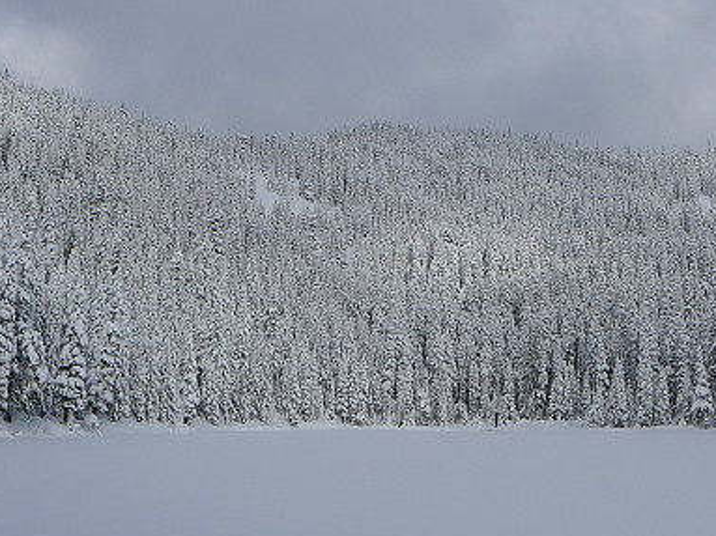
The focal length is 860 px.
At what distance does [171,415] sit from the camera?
7930cm

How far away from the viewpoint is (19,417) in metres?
59.3

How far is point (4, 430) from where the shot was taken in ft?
185

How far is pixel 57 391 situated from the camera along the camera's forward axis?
61619 mm

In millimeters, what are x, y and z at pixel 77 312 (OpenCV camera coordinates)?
(-19693, 3118, 63259)

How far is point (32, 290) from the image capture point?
5944cm

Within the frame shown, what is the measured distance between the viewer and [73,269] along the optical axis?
80.1 metres

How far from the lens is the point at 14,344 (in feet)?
176

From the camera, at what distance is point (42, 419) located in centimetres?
6099

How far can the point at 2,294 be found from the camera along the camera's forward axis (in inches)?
2119
